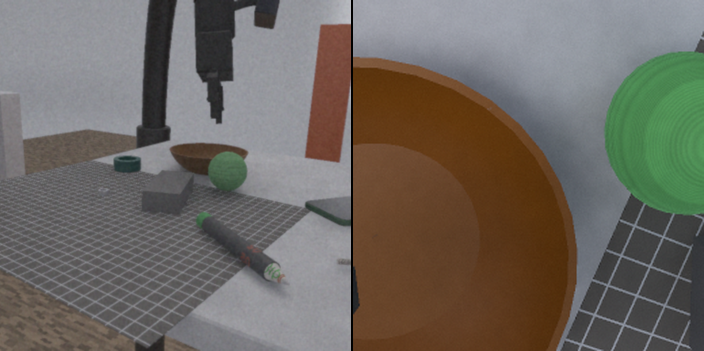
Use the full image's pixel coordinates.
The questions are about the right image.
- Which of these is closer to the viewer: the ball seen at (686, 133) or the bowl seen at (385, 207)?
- the ball
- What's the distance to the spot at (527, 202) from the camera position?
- 8.9 inches
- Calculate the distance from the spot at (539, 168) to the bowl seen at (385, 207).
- 2.5 inches
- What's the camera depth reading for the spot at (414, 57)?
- 9.2 inches
